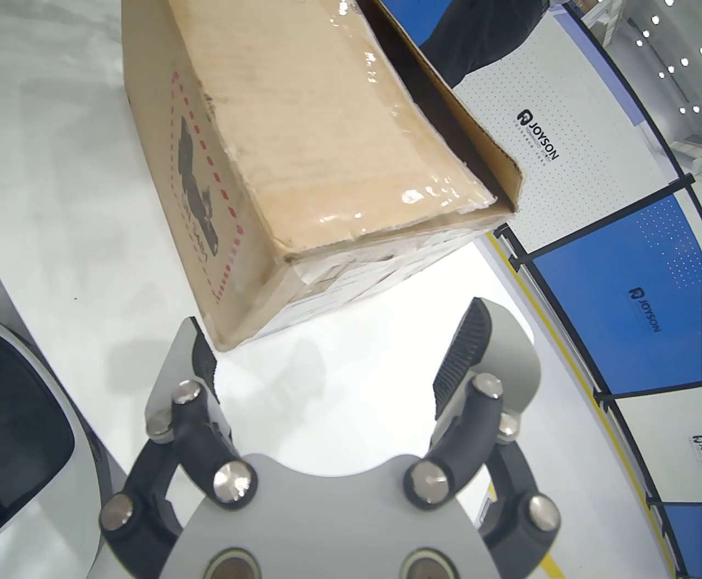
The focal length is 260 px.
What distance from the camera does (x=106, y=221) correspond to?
20.7 cm

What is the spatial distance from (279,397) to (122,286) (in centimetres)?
15.2

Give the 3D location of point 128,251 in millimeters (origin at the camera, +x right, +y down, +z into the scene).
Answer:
(-169, -31, 207)

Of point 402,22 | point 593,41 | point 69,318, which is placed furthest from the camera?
point 402,22

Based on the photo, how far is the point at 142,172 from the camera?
235mm

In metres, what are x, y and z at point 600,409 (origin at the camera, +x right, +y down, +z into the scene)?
(2.253, 1.021, 2.145)

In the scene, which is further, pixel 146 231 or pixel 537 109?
pixel 537 109

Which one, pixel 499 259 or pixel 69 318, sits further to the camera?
pixel 499 259

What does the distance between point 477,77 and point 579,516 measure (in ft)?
9.938

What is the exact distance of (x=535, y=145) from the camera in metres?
1.780

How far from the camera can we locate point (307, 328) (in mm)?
271

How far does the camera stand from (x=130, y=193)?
22.3cm

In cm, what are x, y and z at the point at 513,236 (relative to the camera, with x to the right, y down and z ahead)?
(144.4, -45.6, 217.7)

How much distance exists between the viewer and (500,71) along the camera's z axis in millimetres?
1679

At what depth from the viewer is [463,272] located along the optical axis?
1.529ft

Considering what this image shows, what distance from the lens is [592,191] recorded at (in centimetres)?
170.8

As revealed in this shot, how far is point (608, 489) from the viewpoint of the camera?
5.946 feet

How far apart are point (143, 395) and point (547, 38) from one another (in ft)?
8.290

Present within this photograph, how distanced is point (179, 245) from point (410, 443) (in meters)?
0.301

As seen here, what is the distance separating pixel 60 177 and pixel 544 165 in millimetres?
2476

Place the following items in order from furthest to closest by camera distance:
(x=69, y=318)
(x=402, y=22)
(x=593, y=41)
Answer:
(x=402, y=22) > (x=593, y=41) > (x=69, y=318)

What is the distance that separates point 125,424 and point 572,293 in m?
2.804

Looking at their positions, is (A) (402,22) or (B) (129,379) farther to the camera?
(A) (402,22)
